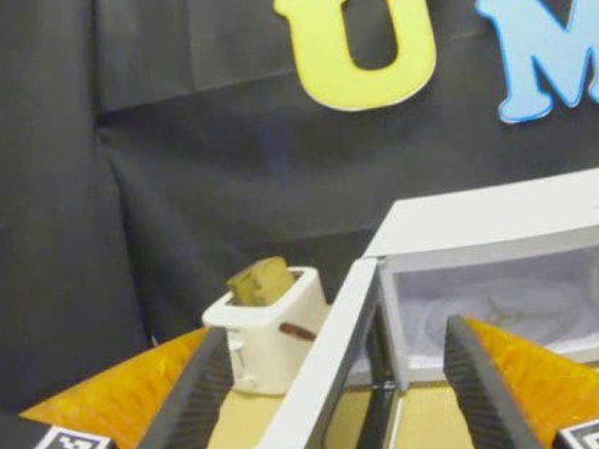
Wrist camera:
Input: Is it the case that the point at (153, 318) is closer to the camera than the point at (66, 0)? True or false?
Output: False
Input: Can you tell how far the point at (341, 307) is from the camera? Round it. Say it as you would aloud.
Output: Forty-seven centimetres
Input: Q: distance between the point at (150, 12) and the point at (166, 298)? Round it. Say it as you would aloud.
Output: Eighty-one centimetres
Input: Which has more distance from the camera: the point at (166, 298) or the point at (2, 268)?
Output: The point at (166, 298)
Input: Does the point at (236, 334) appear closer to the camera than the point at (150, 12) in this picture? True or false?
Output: True
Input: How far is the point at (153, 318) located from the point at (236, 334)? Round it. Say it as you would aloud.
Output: Fifty-nine centimetres
